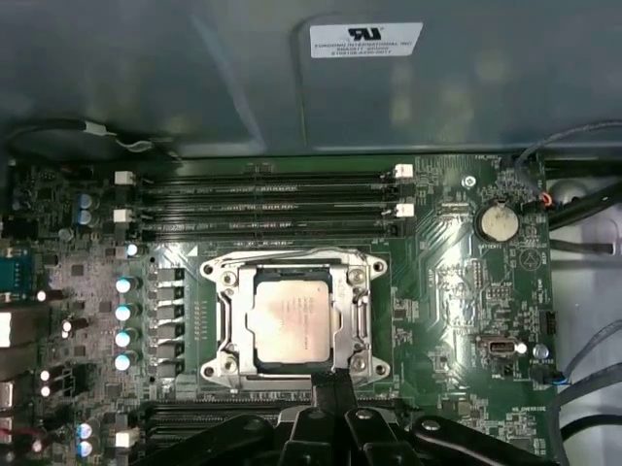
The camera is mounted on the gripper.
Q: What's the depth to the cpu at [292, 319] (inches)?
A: 8.0
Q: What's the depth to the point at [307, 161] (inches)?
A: 8.5
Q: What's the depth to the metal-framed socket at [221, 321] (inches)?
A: 8.2
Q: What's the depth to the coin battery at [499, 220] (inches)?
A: 8.2
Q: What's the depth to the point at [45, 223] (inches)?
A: 8.6
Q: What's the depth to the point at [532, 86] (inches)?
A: 5.5
